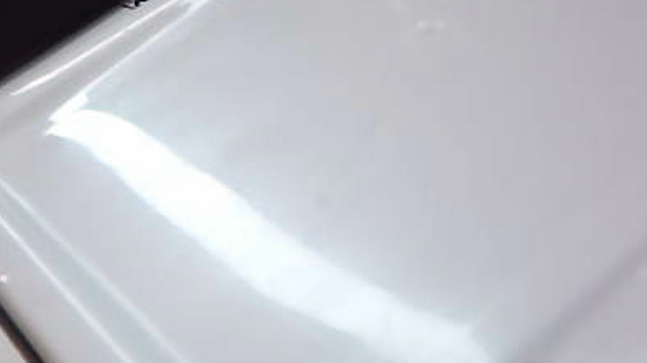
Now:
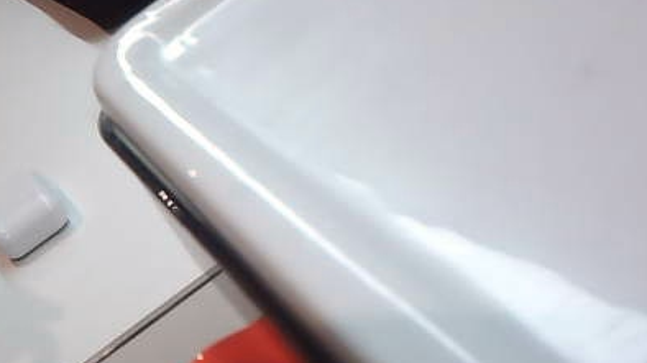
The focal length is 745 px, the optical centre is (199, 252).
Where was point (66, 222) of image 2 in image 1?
out of view
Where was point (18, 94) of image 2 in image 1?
out of view
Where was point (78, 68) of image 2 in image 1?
out of view
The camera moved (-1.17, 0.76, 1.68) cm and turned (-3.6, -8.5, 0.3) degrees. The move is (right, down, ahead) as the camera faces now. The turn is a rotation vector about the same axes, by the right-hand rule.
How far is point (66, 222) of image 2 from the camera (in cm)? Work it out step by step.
In image 1: out of view, so can't triangulate
Depth ≈ 39.9 cm
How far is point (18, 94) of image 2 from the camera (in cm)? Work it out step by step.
In image 1: out of view, so can't triangulate
Depth ≈ 54.2 cm
